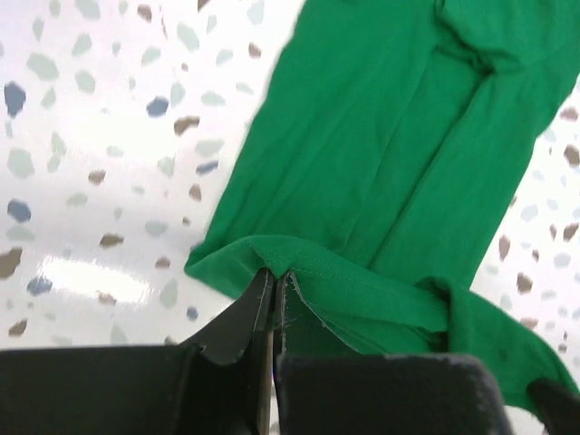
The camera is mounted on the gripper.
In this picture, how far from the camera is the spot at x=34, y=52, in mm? Approximately 231mm.
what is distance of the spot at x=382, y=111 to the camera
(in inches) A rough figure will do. I'd estimate 11in.
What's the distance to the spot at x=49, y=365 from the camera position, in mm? That's 32mm.
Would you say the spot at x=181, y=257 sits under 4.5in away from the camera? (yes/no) no
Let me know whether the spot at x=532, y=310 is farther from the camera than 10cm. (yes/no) yes
